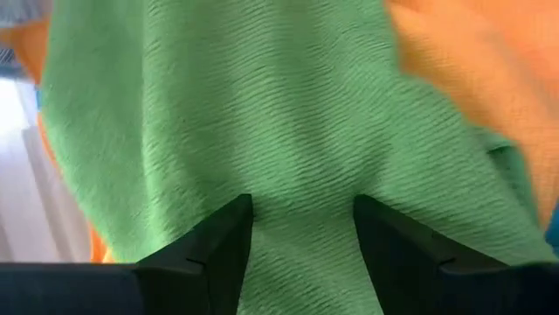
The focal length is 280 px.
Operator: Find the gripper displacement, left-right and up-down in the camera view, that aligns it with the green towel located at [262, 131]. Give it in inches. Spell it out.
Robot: One inch left and one inch up
